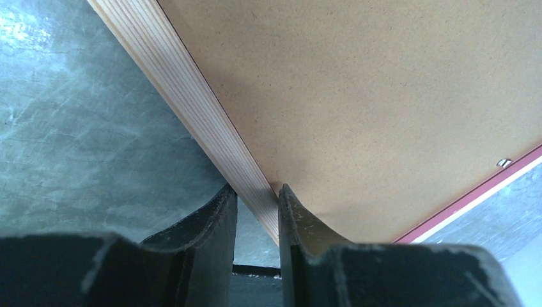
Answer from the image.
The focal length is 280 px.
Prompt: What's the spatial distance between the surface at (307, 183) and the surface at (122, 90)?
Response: 4.3 in.

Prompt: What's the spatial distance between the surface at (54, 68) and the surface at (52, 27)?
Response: 0.5 in.

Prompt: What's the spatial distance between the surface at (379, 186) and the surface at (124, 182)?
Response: 6.3 in.

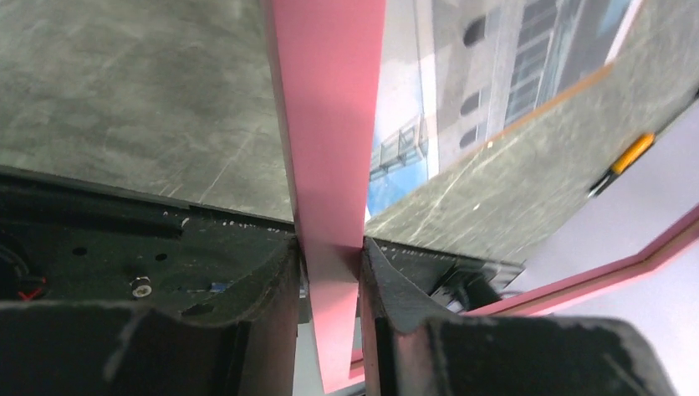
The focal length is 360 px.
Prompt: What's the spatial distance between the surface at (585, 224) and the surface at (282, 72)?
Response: 33.7 in.

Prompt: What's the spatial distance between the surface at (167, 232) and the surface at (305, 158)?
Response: 6.0 in.

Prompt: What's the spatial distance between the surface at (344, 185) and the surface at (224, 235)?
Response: 6.3 in.

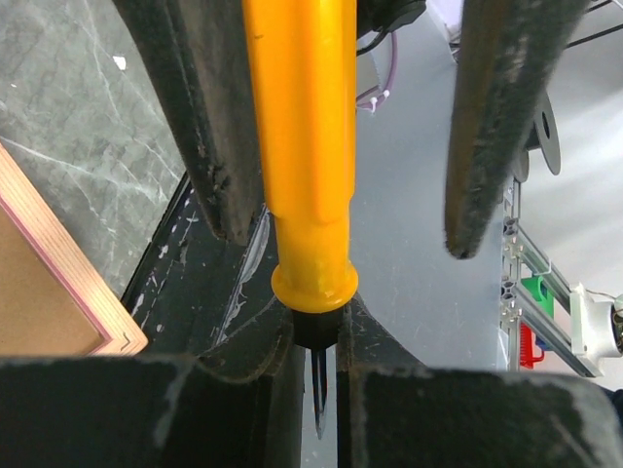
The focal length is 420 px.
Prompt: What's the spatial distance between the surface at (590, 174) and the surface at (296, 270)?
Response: 45.9 in.

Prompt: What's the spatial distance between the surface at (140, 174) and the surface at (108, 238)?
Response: 2.0 in.

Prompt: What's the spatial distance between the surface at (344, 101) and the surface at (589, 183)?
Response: 47.3 in.

